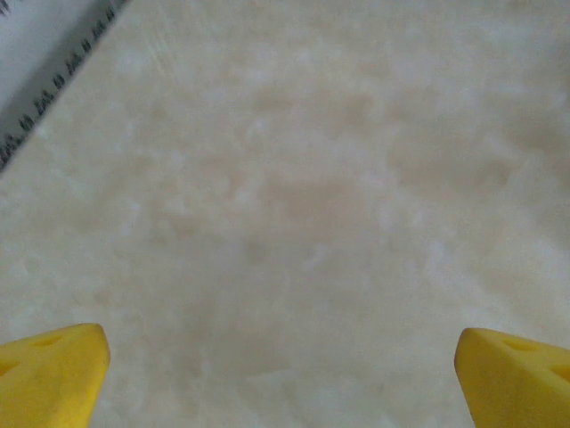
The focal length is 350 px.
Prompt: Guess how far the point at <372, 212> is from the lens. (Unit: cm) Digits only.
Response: 20.1

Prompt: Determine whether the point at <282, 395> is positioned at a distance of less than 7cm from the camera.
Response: Nope.

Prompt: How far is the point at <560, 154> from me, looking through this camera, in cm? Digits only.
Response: 20.7

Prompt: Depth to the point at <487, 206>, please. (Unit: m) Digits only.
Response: 0.195

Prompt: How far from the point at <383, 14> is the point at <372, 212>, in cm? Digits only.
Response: 19.9

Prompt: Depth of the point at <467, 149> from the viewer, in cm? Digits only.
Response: 21.6

